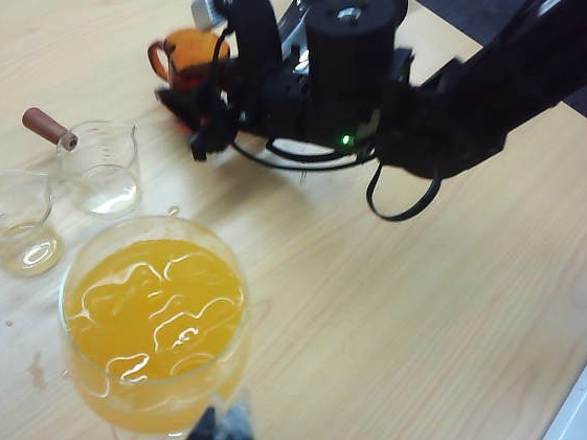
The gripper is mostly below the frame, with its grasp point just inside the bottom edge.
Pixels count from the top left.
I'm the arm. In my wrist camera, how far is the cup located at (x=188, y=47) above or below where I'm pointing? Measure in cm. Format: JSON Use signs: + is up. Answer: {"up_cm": 2.1}
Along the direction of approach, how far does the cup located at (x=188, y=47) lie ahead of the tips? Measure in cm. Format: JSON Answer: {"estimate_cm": 39.0}
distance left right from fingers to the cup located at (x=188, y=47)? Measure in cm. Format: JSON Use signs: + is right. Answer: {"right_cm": -6.4}
